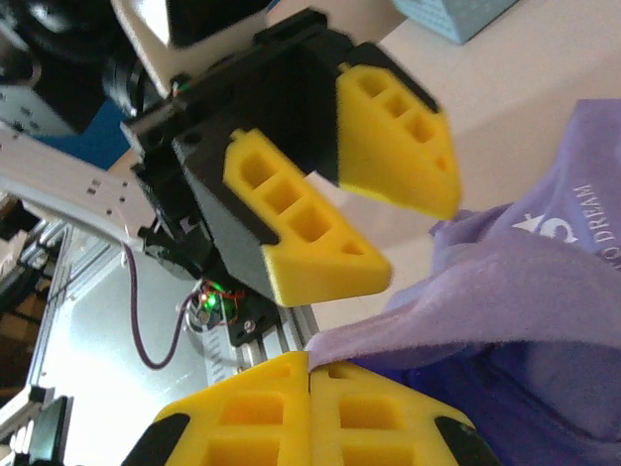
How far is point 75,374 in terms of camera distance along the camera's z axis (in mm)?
652

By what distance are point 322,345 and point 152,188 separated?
0.292 feet

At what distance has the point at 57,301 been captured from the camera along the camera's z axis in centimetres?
86.1

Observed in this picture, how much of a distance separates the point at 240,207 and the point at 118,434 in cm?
53.7

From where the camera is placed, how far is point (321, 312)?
0.413m

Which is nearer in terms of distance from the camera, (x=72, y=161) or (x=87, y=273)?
(x=72, y=161)

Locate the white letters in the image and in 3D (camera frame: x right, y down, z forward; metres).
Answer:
(600, 228), at (0.183, -0.003, 0.245)

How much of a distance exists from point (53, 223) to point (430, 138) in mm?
1250

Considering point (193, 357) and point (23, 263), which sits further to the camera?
point (23, 263)

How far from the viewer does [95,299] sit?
29.50 inches

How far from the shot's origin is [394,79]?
144 mm

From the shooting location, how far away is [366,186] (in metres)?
0.168

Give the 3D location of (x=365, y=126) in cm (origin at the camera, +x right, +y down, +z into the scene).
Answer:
(2.1, -4.0, 14.5)

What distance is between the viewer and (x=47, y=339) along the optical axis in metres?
0.792

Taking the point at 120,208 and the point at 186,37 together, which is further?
the point at 120,208

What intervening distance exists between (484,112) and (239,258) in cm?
38.7

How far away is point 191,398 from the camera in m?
0.069

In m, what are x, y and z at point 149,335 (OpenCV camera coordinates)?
(-0.243, 0.155, 0.582)
